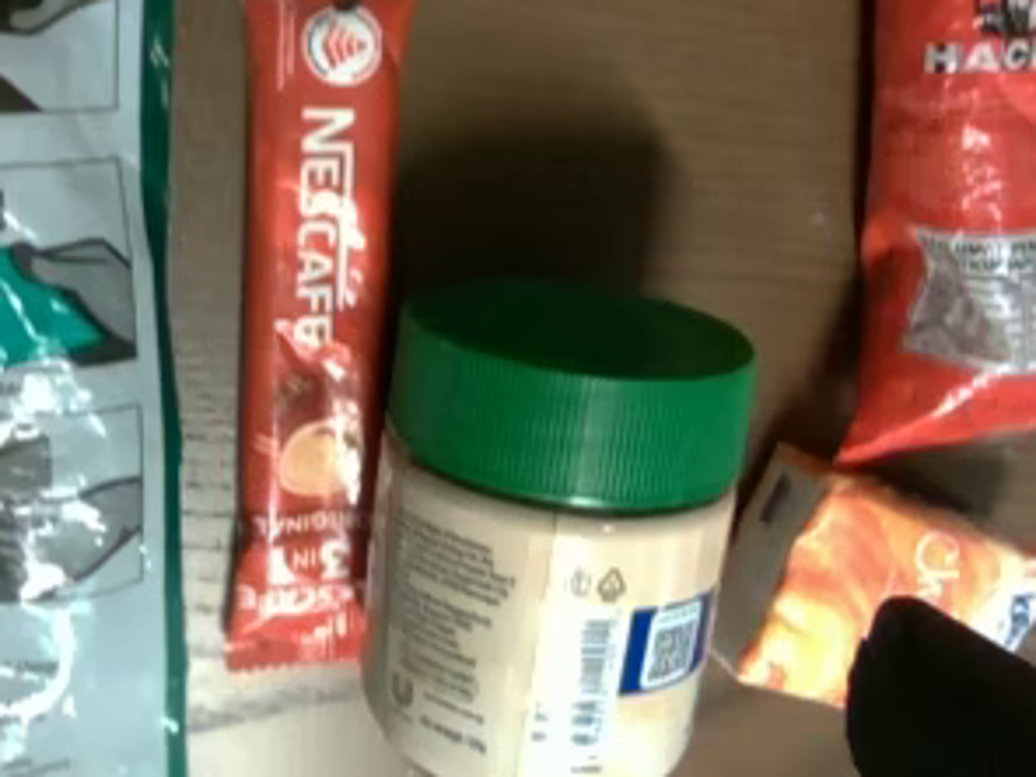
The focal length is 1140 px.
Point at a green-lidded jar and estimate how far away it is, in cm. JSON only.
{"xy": [572, 397], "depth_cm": 18.2}
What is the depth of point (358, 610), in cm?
24.5
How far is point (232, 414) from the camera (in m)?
0.237
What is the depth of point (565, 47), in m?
0.233
